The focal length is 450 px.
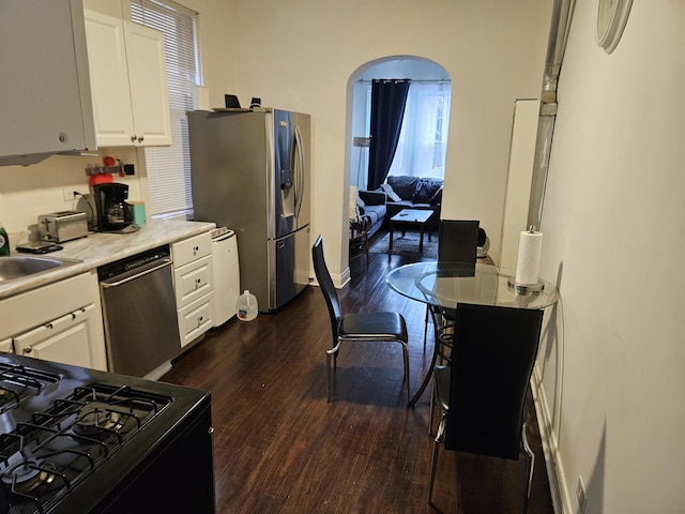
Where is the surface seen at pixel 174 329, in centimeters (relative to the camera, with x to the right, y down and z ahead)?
(-111, 48, 298)

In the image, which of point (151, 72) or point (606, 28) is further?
point (151, 72)

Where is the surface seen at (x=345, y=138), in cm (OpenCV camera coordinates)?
(3, -119, 452)

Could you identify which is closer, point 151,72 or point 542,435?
point 542,435

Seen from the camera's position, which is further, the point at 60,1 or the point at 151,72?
the point at 151,72

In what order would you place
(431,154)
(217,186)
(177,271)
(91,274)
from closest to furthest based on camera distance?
1. (91,274)
2. (177,271)
3. (217,186)
4. (431,154)

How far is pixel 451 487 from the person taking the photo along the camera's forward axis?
204 centimetres

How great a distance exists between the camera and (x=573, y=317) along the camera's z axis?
2057 mm

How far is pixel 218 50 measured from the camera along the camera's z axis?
4.36m

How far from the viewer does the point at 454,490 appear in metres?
2.02

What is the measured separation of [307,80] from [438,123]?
4.12m

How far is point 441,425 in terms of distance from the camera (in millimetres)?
1974

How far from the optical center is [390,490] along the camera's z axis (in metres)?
2.02

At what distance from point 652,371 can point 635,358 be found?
0.41 ft

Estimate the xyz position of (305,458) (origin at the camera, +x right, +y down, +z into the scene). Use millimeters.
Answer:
(-181, 991, 2209)

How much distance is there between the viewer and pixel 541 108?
134 inches

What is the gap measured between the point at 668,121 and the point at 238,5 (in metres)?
4.38

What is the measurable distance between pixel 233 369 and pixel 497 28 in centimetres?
353

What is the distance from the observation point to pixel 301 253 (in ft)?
14.6

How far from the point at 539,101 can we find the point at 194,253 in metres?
2.85

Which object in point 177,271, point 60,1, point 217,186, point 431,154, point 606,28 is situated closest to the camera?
point 60,1

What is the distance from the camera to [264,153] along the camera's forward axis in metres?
3.63

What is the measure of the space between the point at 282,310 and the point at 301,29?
2.73 m
